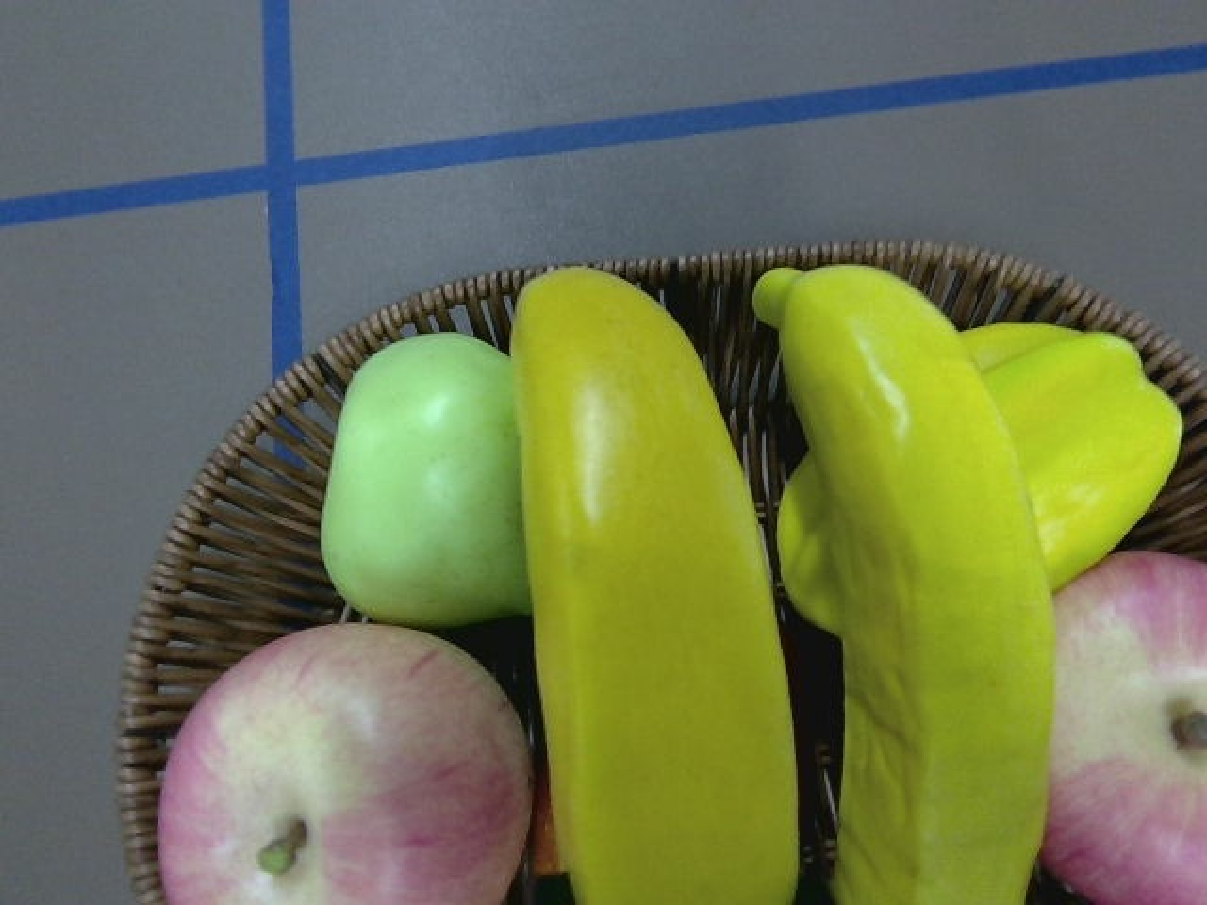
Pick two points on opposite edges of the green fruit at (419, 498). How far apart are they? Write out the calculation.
Actual size ≈ 7.1 cm
Edges: (408, 337), (428, 627)
Size in the image = √((428 − 408)² + (627 − 337)²) = 291 px
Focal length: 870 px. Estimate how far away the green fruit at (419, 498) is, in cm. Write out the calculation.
Depth = focal length × actual size / size in the image = 870 × 7.1 / 291 = 21.2 cm
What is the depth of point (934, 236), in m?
0.297
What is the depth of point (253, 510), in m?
0.242
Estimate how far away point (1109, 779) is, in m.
0.177
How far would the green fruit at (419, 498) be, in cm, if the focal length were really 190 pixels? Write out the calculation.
Depth = focal length × actual size / size in the image = 190 × 7.1 / 291 = 4.6 cm
